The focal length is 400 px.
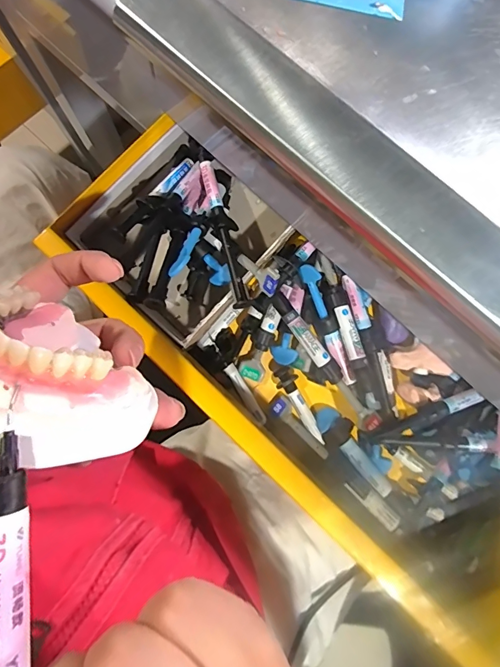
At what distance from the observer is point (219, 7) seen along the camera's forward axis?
0.501 feet

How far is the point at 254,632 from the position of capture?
13.6cm

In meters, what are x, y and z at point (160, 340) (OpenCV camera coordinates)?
(-0.061, 0.000, 0.280)

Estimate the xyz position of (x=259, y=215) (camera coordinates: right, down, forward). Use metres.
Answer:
(0.008, -0.105, 0.335)

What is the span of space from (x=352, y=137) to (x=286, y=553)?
0.34 metres

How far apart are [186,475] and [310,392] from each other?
0.12m

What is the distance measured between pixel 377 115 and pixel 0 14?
529 millimetres

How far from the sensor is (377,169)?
16.2 cm

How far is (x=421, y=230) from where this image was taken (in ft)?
0.54

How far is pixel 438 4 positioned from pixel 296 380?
10.48 inches

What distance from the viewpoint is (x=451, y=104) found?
162mm

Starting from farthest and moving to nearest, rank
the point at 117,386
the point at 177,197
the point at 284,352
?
the point at 284,352, the point at 177,197, the point at 117,386

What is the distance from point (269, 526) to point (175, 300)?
0.21m

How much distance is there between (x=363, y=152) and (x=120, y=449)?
6.00 inches

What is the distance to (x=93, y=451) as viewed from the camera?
15.4cm

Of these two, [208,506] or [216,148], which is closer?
[216,148]

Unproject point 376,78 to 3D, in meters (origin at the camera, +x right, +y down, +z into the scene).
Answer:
(0.057, -0.114, 0.159)

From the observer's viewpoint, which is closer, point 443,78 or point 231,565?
point 443,78

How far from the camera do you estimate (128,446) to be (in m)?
0.16

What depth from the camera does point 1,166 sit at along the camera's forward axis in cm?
42.8

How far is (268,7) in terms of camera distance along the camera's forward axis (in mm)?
155

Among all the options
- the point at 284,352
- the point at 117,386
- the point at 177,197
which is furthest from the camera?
the point at 284,352

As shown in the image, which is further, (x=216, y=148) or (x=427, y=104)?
(x=216, y=148)
